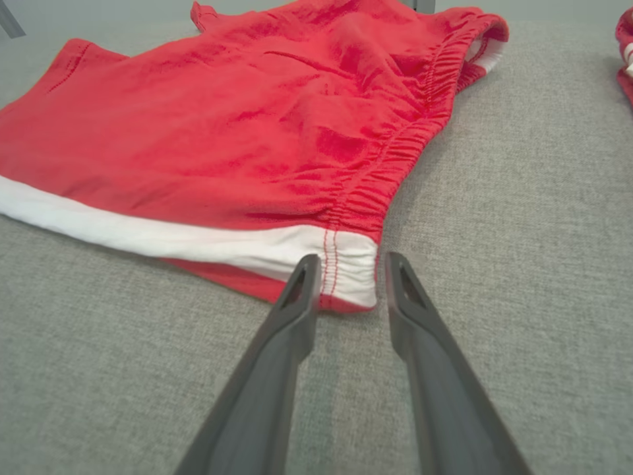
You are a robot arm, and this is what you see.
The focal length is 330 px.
Is pixel <554, 33> more than 0.47 m from where the picture was taken? (Y/N)
N.
Is pixel <382, 377> more than 0.072 m from where the picture was taken? (Y/N)
Y.
Is pixel <317, 158> more than 0.07 m from where the picture was taken? (Y/N)
Y.
Is pixel <186, 222> more than 0.2 m from where the picture was taken? (Y/N)
N.
Is pixel <592, 396> more than 0.2 m from where the picture was taken? (Y/N)
N.
Is pixel <490, 235> more than 0.057 m from where the picture was taken? (Y/N)
Y.
